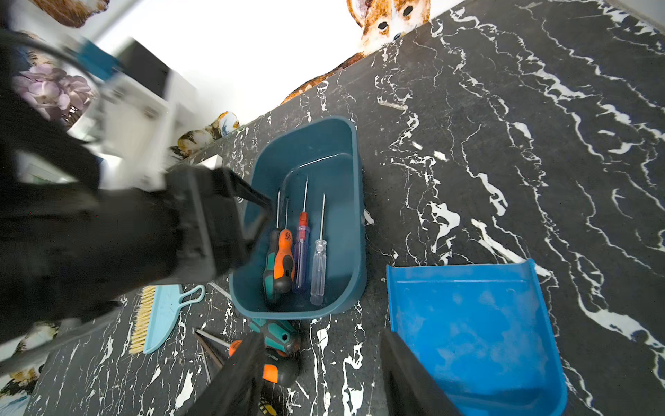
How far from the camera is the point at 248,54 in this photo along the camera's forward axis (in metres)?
0.493

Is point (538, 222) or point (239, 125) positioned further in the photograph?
point (239, 125)

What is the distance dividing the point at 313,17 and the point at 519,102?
380 millimetres

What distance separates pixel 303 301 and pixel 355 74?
0.401m

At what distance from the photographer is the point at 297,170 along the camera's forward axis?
404 millimetres

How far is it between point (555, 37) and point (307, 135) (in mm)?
341

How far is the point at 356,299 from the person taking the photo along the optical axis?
242mm

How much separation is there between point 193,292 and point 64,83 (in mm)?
319

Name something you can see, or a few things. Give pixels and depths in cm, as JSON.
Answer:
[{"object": "pale blue brush", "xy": [158, 316], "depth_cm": 40.6}, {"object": "blue dustpan", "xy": [475, 331], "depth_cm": 20.7}]

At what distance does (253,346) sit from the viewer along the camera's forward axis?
0.083 meters

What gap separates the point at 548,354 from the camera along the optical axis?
0.590 feet

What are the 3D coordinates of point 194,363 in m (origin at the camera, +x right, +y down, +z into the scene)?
(-0.185, 0.205, 0.335)

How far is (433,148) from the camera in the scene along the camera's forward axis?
1.008 feet

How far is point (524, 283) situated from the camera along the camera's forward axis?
0.207 m

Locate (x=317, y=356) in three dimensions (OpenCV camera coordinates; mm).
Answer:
(-5, 153, 262)

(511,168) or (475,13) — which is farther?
(475,13)

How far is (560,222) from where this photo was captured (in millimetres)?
215

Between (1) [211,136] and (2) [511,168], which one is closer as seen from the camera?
(2) [511,168]
